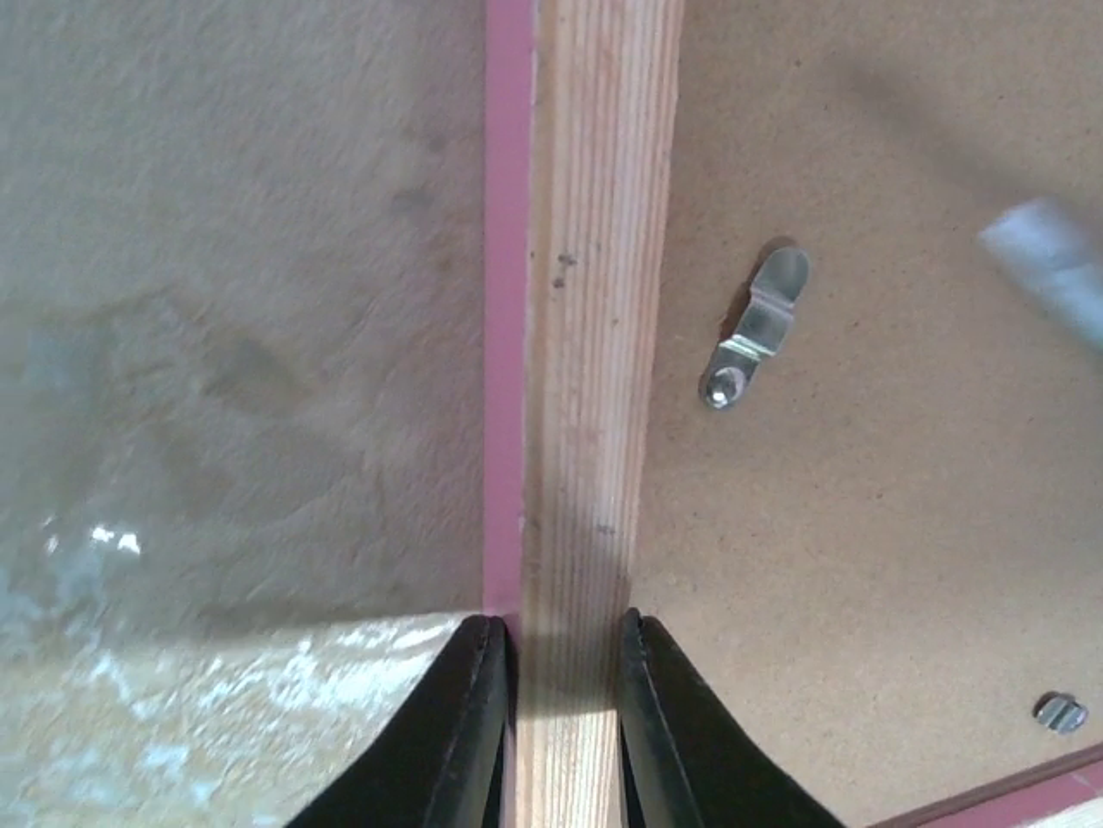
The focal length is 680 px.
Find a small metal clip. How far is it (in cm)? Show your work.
Pixel: (755, 340)
Edge pixels: (715, 409), (800, 249)
Apparent size = √((800 - 715)² + (409 - 249)²) = 181 px
Physical size ≈ 2.5 cm
Depth = focal length × physical size / apparent size = 680 × 2.5 / 181 = 9.4 cm
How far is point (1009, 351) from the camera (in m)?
0.115
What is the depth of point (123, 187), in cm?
7.2
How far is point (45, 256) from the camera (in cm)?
7.1
